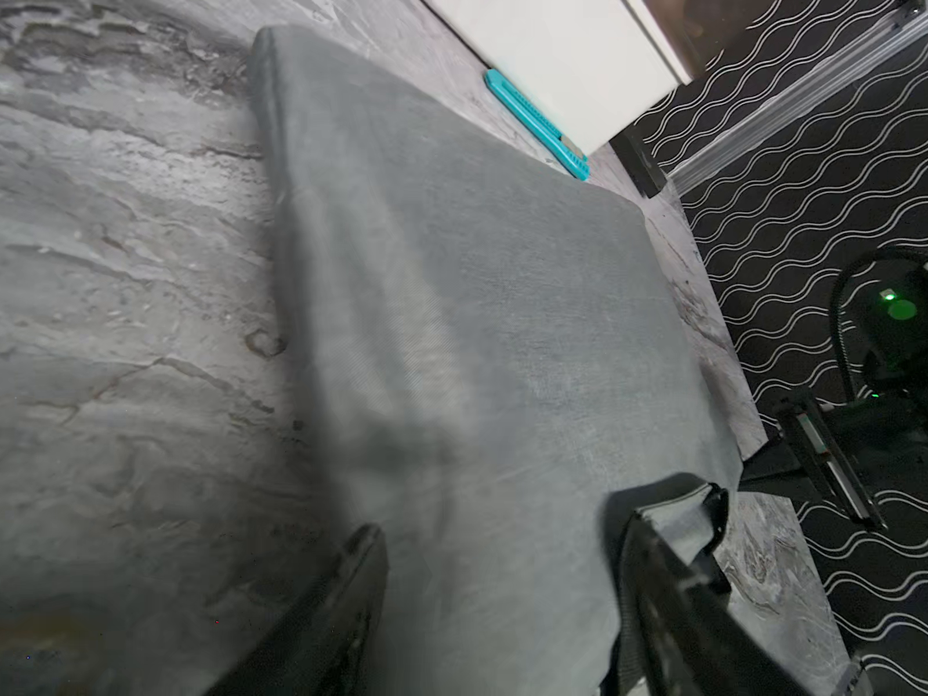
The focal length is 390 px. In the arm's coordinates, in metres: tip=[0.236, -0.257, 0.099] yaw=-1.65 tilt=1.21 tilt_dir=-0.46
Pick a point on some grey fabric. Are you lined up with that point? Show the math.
Grey fabric: pixel (506, 395)
Going straight down, the gripper lands at: (349, 576)
Gap right in the image ≈ 0.019 m
Gap up in the image ≈ 0.054 m
Image right, in the arm's axes = (cos(yaw), sin(yaw)) = (cos(-1.65), sin(-1.65)) = (-0.079, -0.997)
Image up, in the arm's axes = (-sin(yaw), cos(yaw)) = (0.997, -0.079)
Move = gap right · image right + gap up · image up = 0.019 · (-0.079, -0.997) + 0.054 · (0.997, -0.079) = (0.052, -0.023) m
New position = tip + move = (0.236, -0.257) + (0.052, -0.023) = (0.288, -0.280) m
Length of the move = √(0.052² + (-0.023)²) = 0.057 m
Lined up (within 0.02 m)? 0.057 ≥ 0.02, so no
